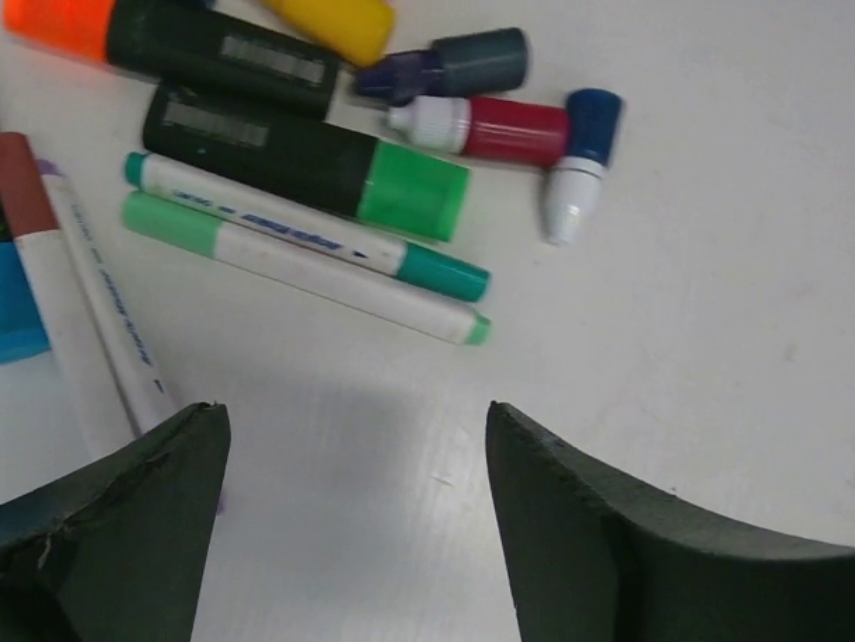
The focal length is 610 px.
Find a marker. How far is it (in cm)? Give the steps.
Location: (164, 220)
Edge pixels: (123, 206), (487, 333)
Size in pixels = √((487 - 123)² + (333 - 206)²) = 386 px
Real size ≈ 12.1 cm
Depth = focal length × real size / size in pixels = 610 × 12.1 / 386 = 19.1 cm
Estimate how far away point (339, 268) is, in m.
0.194
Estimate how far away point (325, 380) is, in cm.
19.8
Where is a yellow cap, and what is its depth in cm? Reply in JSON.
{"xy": [349, 28], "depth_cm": 19.6}
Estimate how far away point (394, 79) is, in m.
0.197
